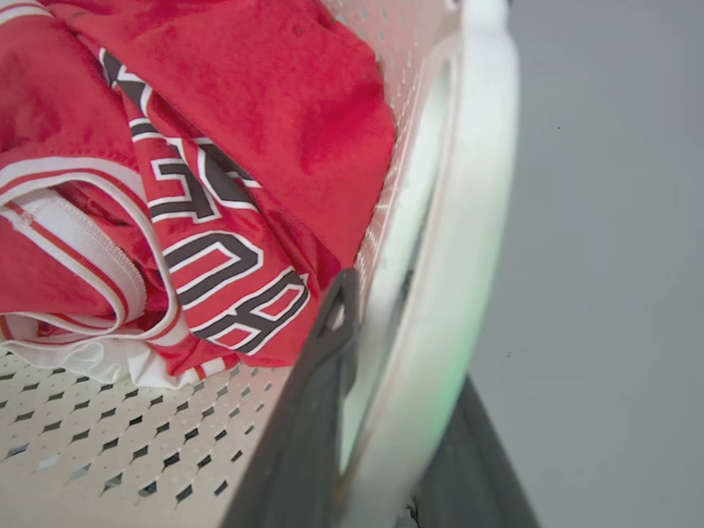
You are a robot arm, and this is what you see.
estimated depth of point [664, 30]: 322 millimeters.
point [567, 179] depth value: 325 millimeters.
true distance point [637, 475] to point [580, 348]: 118 millimeters.
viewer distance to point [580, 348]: 324 millimeters.
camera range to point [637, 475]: 316 millimeters.
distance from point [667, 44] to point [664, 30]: 12 millimeters.
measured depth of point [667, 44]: 322 millimeters.
